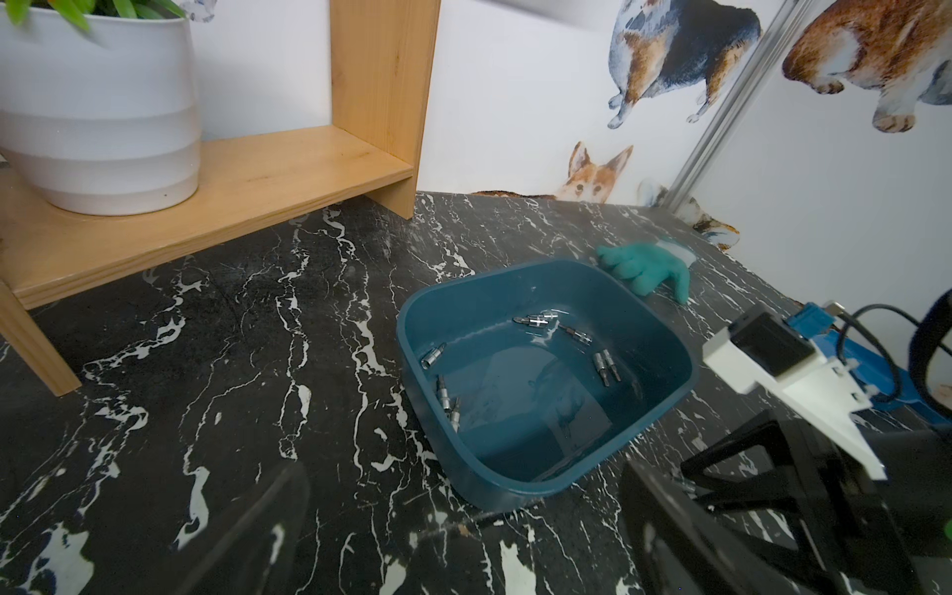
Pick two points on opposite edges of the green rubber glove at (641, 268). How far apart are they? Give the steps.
Physical size ≈ 13.6 cm
Edge pixels: (600, 260), (689, 278)
Size in the image = sqrt((689 - 600)^2 + (278 - 260)^2) = 91 px
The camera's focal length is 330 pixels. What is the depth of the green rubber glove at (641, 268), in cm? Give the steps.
Distance from the camera = focal length * physical size / size in the image = 330 * 13.6 / 91 = 49.3 cm
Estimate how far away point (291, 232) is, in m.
0.395
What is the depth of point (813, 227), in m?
0.608
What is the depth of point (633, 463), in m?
0.091
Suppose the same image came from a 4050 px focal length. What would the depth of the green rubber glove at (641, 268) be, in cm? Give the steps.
Distance from the camera = focal length * physical size / size in the image = 4050 * 13.6 / 91 = 605.3 cm
